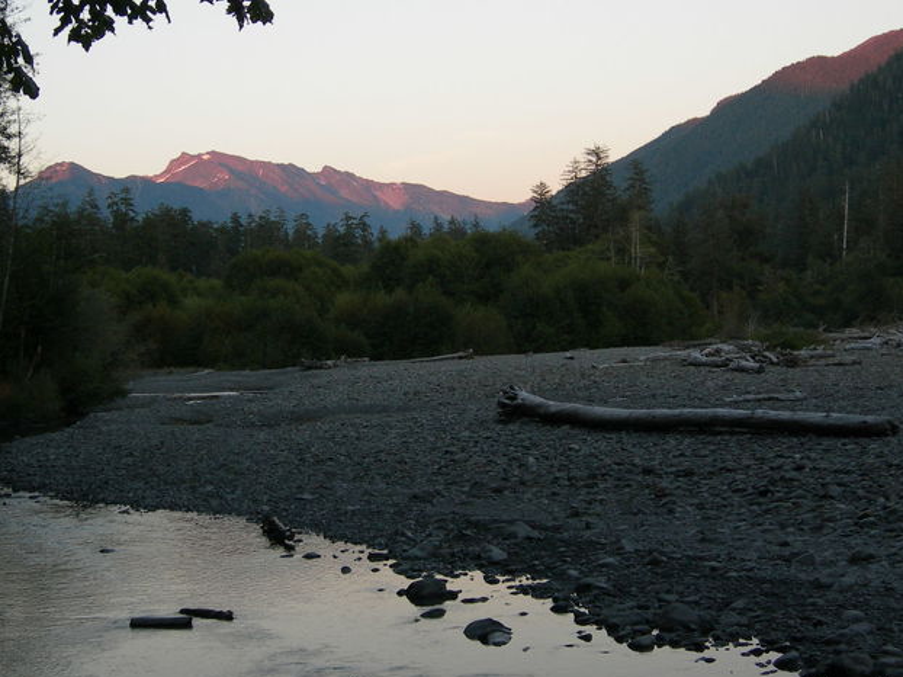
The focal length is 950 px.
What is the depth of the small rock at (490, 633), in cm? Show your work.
Opposite edges: (466, 625), (510, 641)
Actual span: about 35.0 cm
Apparent span = sqrt((510 - 466)^2 + (641 - 625)^2) = 47 px
Distance from the camera = focal length * actual span / apparent span = 950 * 35.0 / 47 = 707.4 cm
